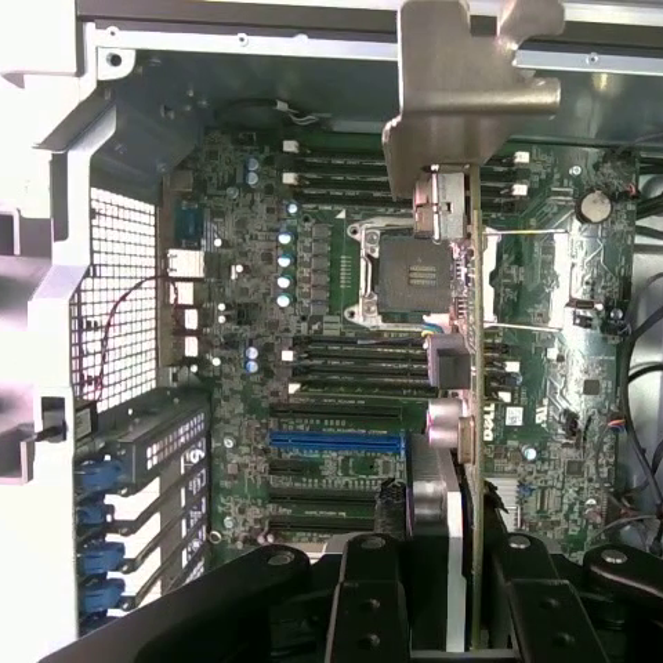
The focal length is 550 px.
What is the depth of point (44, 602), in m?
0.230
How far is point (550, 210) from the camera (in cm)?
36.2
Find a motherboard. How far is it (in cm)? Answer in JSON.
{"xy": [318, 293], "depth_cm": 36.3}
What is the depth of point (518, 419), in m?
0.377
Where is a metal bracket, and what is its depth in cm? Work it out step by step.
Position in the image: (464, 95)
Edges: (401, 98), (560, 98)
Size in pixels = 560 - 401 = 159 px
True size ≈ 2.8 cm
Depth = focal length · true size / size in pixels = 550 · 2.8 / 159 = 9.7 cm
